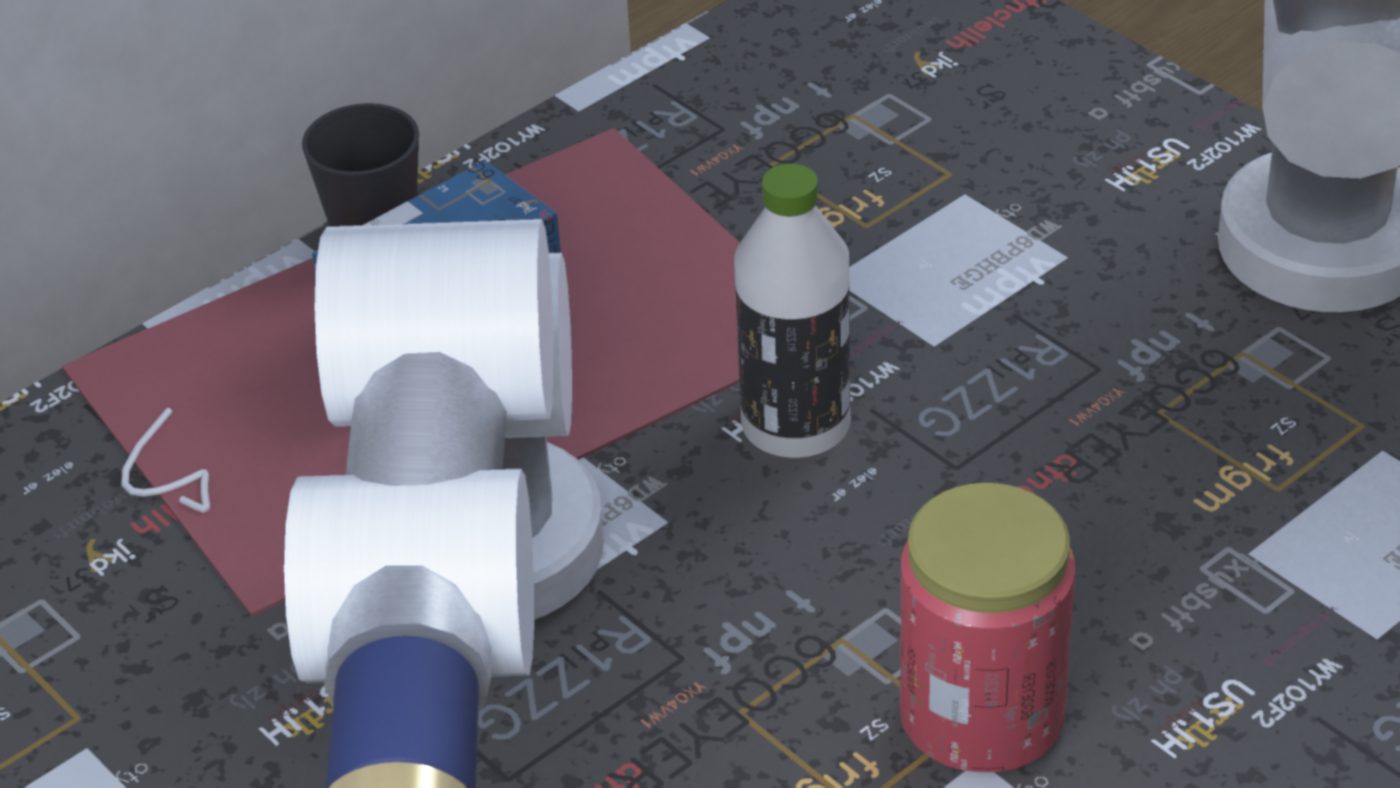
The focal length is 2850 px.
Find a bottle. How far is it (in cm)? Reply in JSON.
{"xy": [793, 321], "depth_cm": 157.8}
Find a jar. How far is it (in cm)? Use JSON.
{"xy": [985, 627], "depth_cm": 138.9}
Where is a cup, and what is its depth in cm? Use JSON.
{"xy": [362, 161], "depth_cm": 179.8}
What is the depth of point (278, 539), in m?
1.612
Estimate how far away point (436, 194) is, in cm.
171.0
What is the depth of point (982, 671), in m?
1.410
